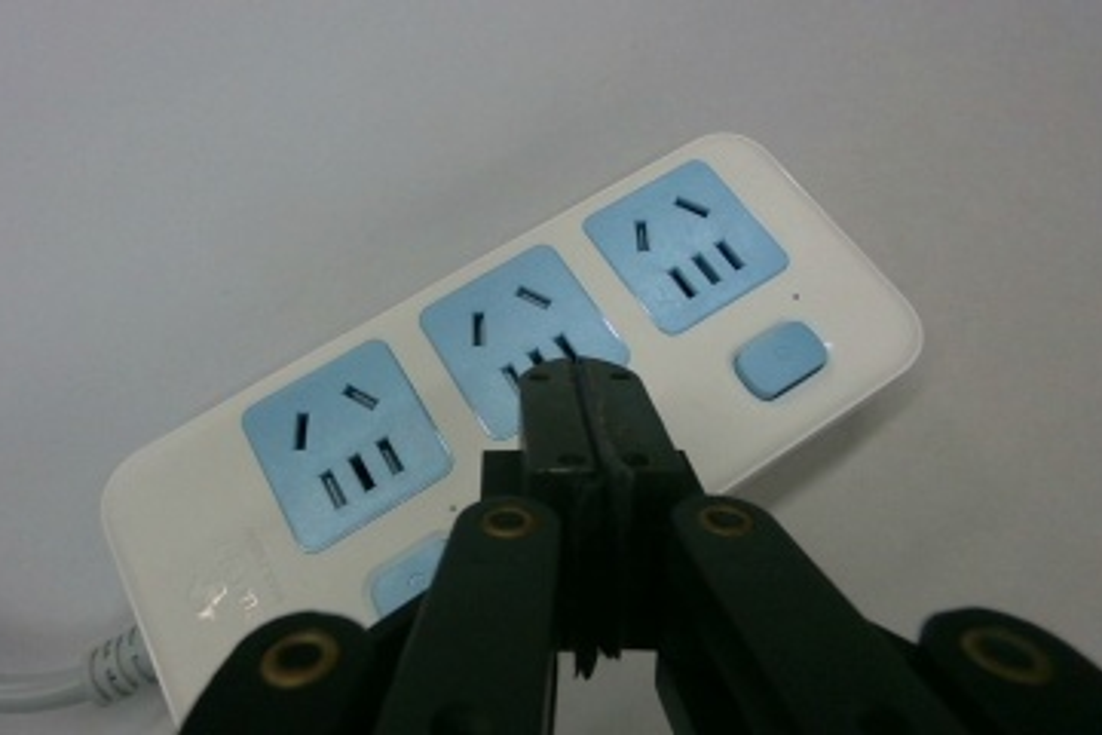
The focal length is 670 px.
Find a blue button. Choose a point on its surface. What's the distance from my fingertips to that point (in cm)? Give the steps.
Where the fingertips would meet: at (577, 412), depth ≈ 11.4 cm
Blue button: at (782, 359), depth ≈ 13.6 cm
Forward = object depth - fingertip depth = 13.6 - 11.4 = 2.2 cm
Right of the fingertips ≈ 4.4 cm
Down from the fingertips ≈ -0.9 cm
Distance = √(forward² + right² + down²) = √(2.2² + 4.4² + (-0.9)²) = 5.0 cm
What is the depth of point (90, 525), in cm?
16.1
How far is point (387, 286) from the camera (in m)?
0.182
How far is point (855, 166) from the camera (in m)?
0.191
